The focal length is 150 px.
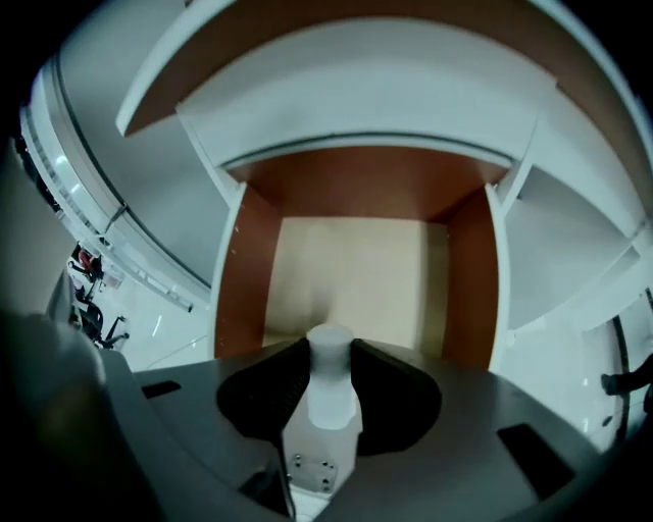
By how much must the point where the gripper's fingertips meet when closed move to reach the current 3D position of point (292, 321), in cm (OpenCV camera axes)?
(-5.2, 4.3, 12.2)

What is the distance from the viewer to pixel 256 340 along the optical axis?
211mm

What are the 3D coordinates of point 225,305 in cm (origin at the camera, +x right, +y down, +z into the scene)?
(-12.4, 5.4, 16.0)

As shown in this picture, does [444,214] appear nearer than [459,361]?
No

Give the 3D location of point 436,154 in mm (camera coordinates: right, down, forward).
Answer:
(100, -100, 110)

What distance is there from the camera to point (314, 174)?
0.529 feet

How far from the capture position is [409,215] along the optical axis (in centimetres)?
21.3

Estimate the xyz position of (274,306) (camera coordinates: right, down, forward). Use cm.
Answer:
(-8.9, 7.4, 23.7)

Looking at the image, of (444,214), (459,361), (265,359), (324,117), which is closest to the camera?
(265,359)

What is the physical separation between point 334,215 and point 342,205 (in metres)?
0.03

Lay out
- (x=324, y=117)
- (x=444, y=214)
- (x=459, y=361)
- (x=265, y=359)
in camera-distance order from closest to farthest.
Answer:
(x=265, y=359) → (x=324, y=117) → (x=459, y=361) → (x=444, y=214)

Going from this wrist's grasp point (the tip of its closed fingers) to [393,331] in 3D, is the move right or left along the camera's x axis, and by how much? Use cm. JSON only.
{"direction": "right", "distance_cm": 9.9}

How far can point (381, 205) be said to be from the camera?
20.2 cm

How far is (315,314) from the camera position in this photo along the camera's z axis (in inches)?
8.87

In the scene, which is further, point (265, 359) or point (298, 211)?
point (298, 211)

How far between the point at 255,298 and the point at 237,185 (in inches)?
6.37

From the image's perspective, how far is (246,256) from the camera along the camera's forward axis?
192 millimetres

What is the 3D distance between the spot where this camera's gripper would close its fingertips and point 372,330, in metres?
0.13

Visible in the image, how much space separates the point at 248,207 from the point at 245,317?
5.94 inches

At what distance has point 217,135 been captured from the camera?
0.10m

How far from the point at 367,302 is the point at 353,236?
102 millimetres

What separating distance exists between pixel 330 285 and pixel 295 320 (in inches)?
3.07

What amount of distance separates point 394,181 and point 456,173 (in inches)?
2.77

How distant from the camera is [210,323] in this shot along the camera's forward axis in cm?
14.2

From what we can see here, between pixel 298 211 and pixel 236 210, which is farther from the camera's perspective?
pixel 298 211

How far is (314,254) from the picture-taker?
9.46 inches

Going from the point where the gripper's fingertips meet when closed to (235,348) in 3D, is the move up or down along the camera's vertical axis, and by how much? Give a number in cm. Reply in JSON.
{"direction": "down", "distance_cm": 6.2}
